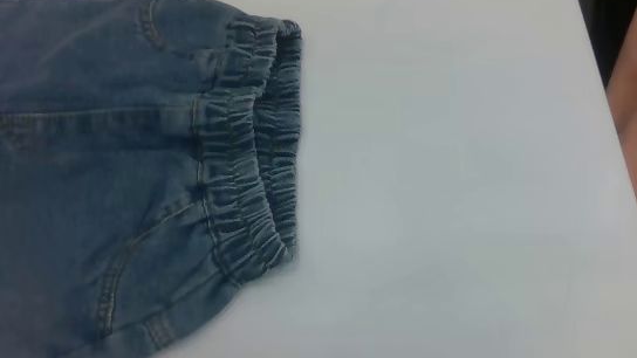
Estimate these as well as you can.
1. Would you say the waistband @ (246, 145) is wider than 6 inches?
Nope
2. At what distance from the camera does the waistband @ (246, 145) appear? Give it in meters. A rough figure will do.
Approx. 0.51 meters
